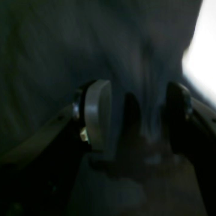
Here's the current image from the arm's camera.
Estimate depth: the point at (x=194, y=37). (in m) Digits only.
0.132
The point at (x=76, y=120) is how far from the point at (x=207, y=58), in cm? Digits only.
12.9
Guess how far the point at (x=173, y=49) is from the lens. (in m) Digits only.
0.134
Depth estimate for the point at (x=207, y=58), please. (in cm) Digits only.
13.8
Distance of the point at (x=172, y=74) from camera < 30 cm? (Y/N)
Y
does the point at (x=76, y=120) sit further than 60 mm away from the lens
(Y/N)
Y
